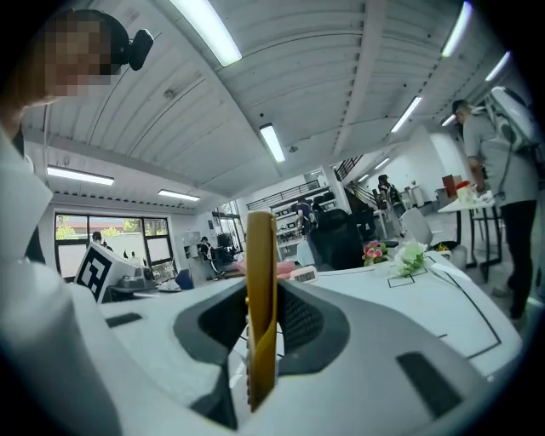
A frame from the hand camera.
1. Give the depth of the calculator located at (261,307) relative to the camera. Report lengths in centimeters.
7.1 cm
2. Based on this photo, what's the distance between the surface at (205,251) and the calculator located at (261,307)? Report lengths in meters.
4.638 m
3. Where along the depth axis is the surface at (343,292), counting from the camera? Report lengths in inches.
16.7 in
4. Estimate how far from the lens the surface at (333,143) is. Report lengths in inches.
118.1 in
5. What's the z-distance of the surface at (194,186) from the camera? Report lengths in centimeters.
303.8 cm
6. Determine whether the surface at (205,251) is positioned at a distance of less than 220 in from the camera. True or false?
true
